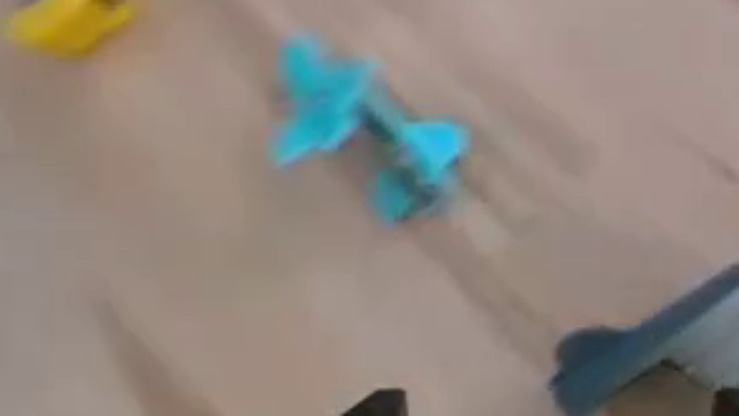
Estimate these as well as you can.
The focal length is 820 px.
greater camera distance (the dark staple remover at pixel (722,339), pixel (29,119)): Pixel (29,119).
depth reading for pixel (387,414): 9.4cm.
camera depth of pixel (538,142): 20.8cm.
